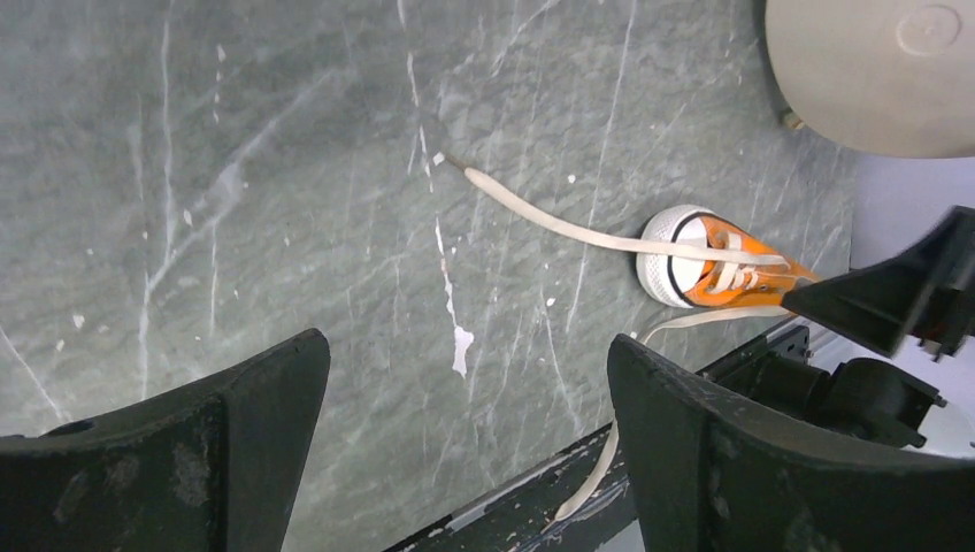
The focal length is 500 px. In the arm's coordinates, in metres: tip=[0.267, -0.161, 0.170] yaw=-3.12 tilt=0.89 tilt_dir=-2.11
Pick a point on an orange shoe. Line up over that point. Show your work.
Orange shoe: at (685, 282)
Spot straight below the gripper: (319, 266)
Offset right in the image ~ 0.278 m
Offset up in the image ~ -0.027 m
Image right, in the arm's axes = (cos(yaw), sin(yaw)) = (cos(-3.12), sin(-3.12)) = (-1.000, -0.022)
Image up, in the arm's axes = (-sin(yaw), cos(yaw)) = (0.022, -1.000)
Move = offset right * image right + offset up * image up = 0.278 * (-1.000, -0.022) + (-0.027) * (0.022, -1.000) = (-0.279, 0.021) m
Target = tip + move = (0.267, -0.161) + (-0.279, 0.021) = (-0.012, -0.140) m
Distance to move = sqrt((-0.279)**2 + 0.021**2) = 0.280 m
Lined up before the move (within 0.02 m)? 0.280 >= 0.02, so no
